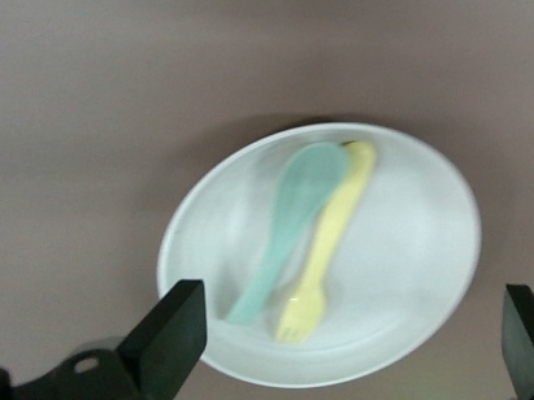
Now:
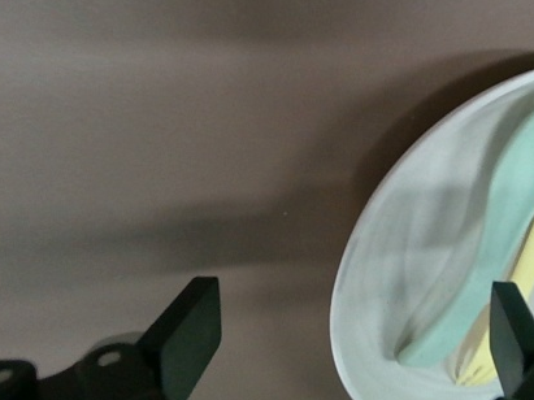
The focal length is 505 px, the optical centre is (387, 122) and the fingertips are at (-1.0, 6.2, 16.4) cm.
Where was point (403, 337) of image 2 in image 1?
[227, 300]
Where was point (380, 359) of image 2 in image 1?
[213, 318]
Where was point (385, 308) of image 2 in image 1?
[210, 273]
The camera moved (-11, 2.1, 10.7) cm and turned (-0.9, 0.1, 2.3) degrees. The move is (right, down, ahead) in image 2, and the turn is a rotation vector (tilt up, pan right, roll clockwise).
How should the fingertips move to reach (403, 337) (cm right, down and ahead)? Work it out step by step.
Match in image 1: (227, 300)
Lens distortion: small
Corrected for the turn = (227, 300) rotated by (0.9, -0.1, -2.3) degrees = (234, 297)
Disparity in x = 234 - 403 = -169 px
Pixels from centre = 234 - 387 = -153 px
Depth = (focal length * move right - pixels from centre * move ahead) / disparity = (505 * (-11) - (-153) * 10.7) / (-169) = (-5555 - (-1637.1)) / (-169) = -3917.9 / (-169) = 23.2 cm
Right of the camera = (x - centre x) * depth / focal length = (403 - 387) * 23.2 / 505 = 0.7 cm
Down from the camera = (y - centre y) * depth / focal length = (337 - 122) * 23.2 / 505 = 9.9 cm
From the fingertips = (right, down, depth) - fingertips = (0.7, 9.9, 23.2) - (-1.0, 6.2, 16.4) = (1.7, 3.7, 6.8) cm
Between the fingers? no
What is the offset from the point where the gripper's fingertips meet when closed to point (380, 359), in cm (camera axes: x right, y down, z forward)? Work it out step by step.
Match in image 1: (213, 318)
Lens distortion: small
Corrected for the turn = (213, 318) rotated by (0.9, -0.1, -2.3) degrees = (221, 316)
Disparity in x = 221 - 380 = -159 px
Pixels from centre = 221 - 387 = -166 px
Depth = (focal length * move right - pixels from centre * move ahead) / disparity = (505 * (-11) - (-166) * 10.7) / (-159) = (-5555 - (-1776.2)) / (-159) = -3778.8 / (-159) = 23.8 cm
Right of the camera = (x - centre x) * depth / focal length = (380 - 387) * 23.8 / 505 = -0.3 cm
Down from the camera = (y - centre y) * depth / focal length = (359 - 122) * 23.8 / 505 = 11.2 cm
From the fingertips = (right, down, depth) - fingertips = (-0.3, 11.2, 23.8) - (-1.0, 6.2, 16.4) = (0.7, 5.0, 7.4) cm
Between the fingers? no
